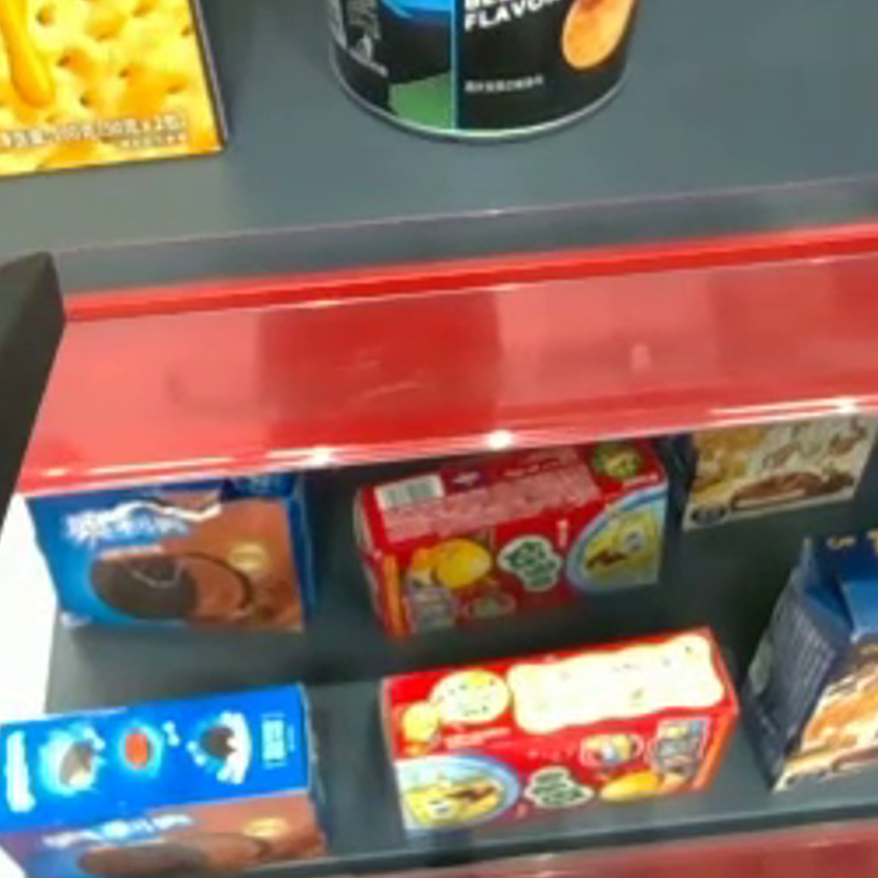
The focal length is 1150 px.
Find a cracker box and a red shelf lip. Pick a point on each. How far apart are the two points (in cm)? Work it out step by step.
Cracker box: pixel (564, 729), depth: about 46.6 cm
Red shelf lip: pixel (851, 858), depth: about 52.3 cm
Gap in the image plane: about 16.0 cm
Depth gap = 52.3 - 46.6 = 5.7 cm
Straight-line distance = sqrt(gap in the image plane^2 + depth gap^2) = sqrt(16.0^2 + 5.7^2) = 17.0 cm
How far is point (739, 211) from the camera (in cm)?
22.5
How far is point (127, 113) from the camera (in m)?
0.227
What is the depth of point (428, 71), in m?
0.224
